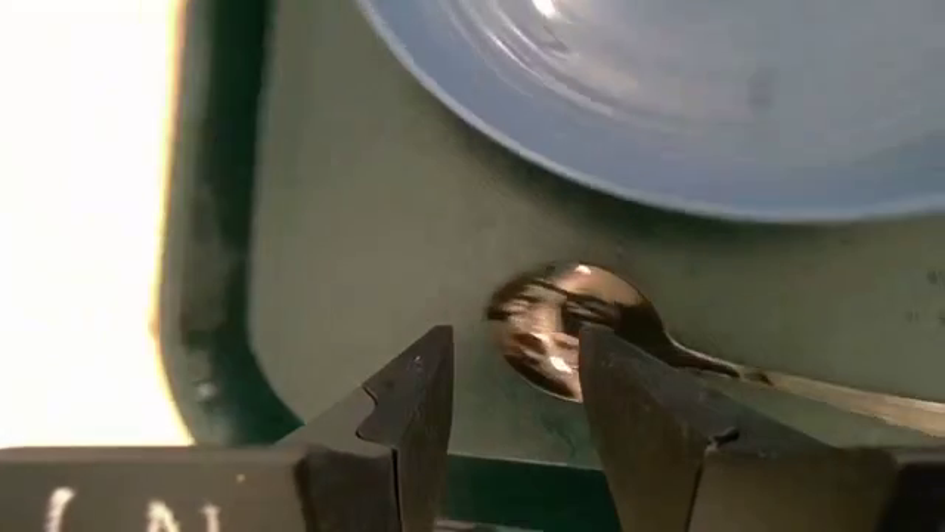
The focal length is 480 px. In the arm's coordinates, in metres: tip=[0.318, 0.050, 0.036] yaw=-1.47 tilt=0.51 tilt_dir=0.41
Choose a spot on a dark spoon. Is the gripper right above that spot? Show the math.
Dark spoon: pixel (554, 318)
Going straight down, the gripper lands at: (532, 348)
Gap right in the picture: about 0.008 m
Gap up in the picture: about 0.009 m
Picture right, in the arm's axes = (cos(yaw), sin(yaw)) = (cos(-1.47), sin(-1.47)) = (0.101, -0.995)
Picture up, in the arm's axes = (-sin(yaw), cos(yaw)) = (0.995, 0.101)
Move = gap right * picture right + gap up * picture up = 0.008 * (0.101, -0.995) + 0.009 * (0.995, 0.101) = (0.010, -0.007) m
New position = tip + move = (0.318, 0.050) + (0.010, -0.007) = (0.328, 0.043) m
Distance to move = sqrt(0.010^2 + (-0.007)^2) = 0.012 m
Lined up (within 0.02 m)? 0.012 < 0.02, so yes
